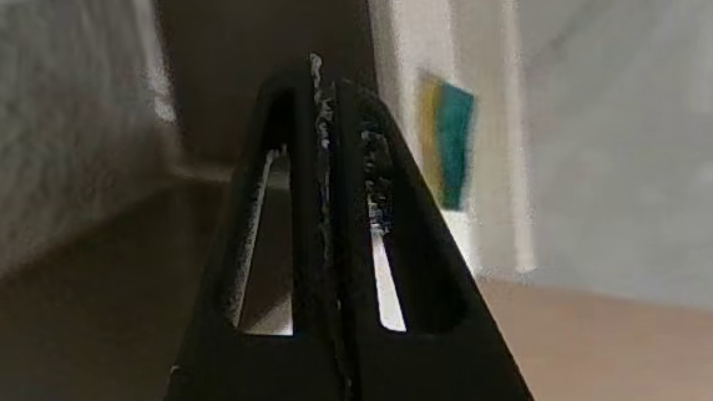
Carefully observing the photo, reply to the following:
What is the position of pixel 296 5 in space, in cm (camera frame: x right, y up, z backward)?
(-4.5, 14.5, -59.3)

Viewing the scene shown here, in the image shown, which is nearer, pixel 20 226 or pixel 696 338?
pixel 20 226

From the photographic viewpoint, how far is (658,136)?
641mm

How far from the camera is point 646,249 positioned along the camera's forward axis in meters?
0.678

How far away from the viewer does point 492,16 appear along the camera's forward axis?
25.18 inches

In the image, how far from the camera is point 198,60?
0.649 meters

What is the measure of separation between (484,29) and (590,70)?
85 millimetres

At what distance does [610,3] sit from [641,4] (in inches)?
0.83

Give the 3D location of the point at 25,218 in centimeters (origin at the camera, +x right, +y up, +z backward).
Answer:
(-24.6, -1.4, -57.9)

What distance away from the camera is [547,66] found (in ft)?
2.152

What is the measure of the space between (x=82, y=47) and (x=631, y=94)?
0.422m

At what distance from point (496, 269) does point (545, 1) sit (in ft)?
0.741

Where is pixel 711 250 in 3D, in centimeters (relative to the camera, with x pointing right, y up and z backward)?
(26.3, -3.5, -66.0)

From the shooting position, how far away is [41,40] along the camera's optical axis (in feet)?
1.911

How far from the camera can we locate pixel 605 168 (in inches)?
26.28

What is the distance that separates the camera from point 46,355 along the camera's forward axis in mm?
456

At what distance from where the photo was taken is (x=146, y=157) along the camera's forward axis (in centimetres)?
67.5

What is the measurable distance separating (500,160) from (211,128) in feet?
0.778

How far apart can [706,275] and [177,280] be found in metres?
0.402
